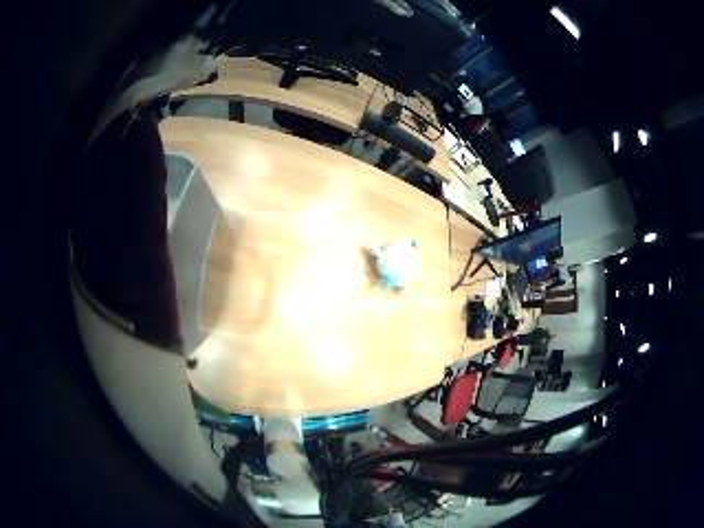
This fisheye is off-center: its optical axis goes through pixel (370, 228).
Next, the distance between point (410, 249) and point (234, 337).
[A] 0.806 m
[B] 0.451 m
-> [B]
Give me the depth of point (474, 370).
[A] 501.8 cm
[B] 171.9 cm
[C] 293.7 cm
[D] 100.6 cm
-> [D]
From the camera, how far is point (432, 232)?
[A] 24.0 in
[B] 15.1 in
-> [A]
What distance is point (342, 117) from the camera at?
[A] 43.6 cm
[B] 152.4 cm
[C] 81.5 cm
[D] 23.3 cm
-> [A]
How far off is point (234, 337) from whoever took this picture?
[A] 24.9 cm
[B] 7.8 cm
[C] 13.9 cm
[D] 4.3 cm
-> [A]
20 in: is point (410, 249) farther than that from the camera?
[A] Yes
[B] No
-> [B]
